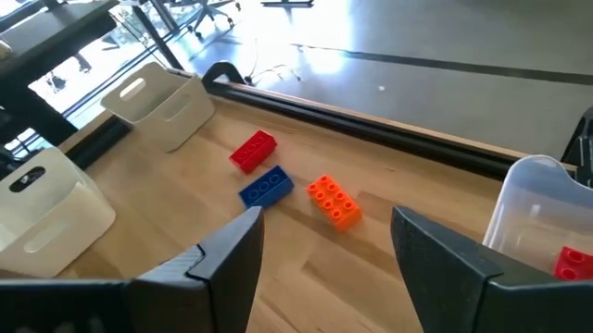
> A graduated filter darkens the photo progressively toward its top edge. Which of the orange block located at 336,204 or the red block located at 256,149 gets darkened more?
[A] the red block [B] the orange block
A
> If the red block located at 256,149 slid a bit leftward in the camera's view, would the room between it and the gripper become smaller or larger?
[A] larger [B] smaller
A
